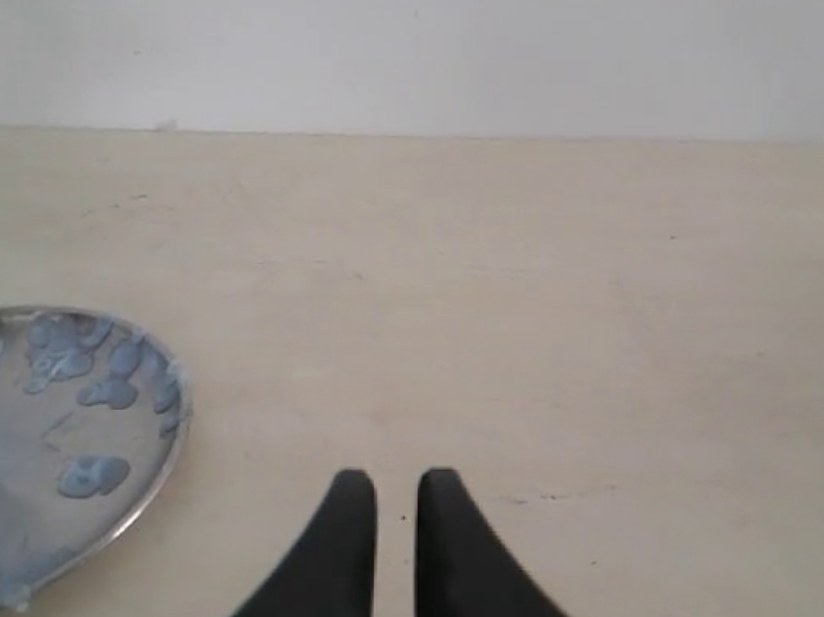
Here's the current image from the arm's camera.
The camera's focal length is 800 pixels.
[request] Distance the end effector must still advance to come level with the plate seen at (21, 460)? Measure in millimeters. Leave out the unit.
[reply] 221
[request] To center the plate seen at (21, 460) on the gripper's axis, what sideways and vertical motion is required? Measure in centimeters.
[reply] 17.3 to the left, then 12.0 down
